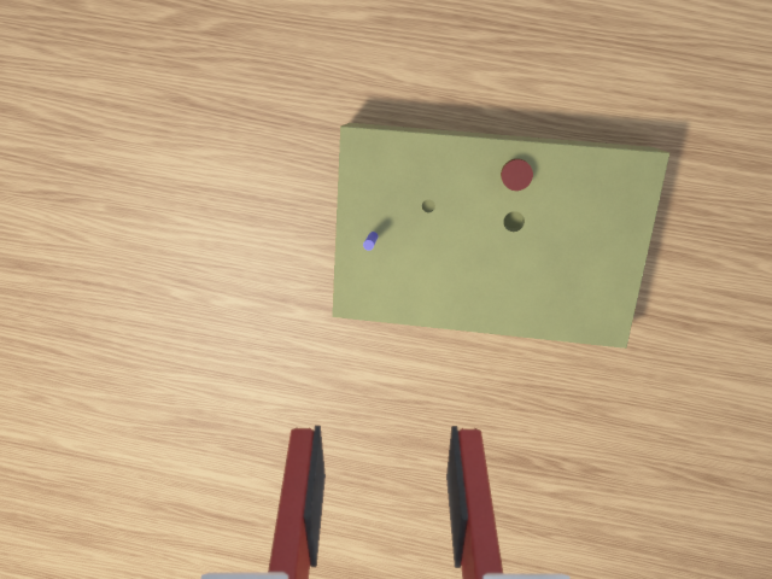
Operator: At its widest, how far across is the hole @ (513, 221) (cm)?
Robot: approximately 1.3 cm
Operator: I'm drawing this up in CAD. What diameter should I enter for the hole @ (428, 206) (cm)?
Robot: approximately 0.8 cm
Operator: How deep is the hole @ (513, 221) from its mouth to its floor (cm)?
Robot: approximately 1.1 cm
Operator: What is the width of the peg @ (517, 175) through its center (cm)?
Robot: approximately 1.8 cm
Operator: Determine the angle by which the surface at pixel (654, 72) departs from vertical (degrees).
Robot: approximately 90°
